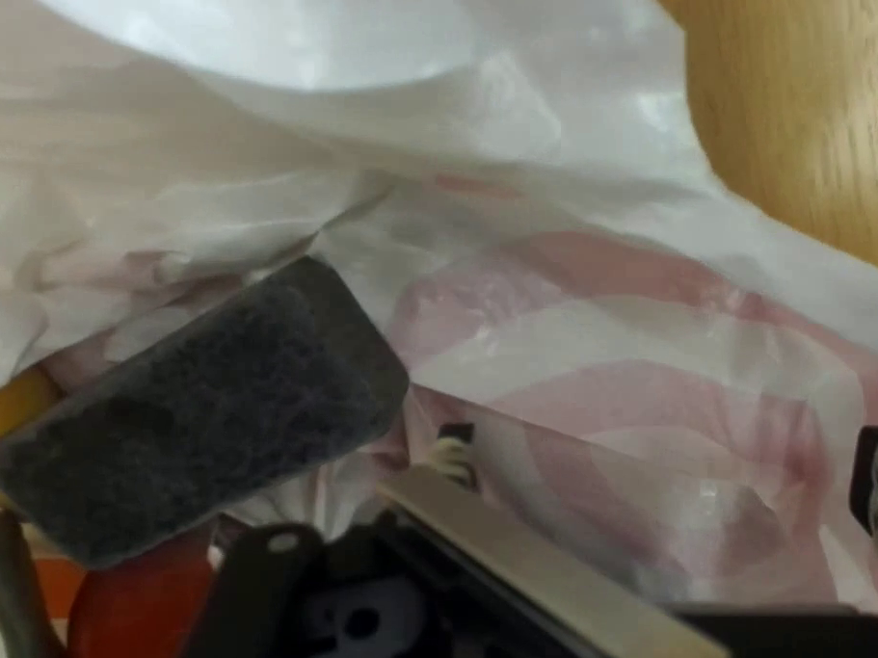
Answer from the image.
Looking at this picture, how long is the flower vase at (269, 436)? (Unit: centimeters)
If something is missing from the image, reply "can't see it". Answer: can't see it
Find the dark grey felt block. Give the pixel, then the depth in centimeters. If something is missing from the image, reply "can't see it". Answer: (202, 413), 19.1cm
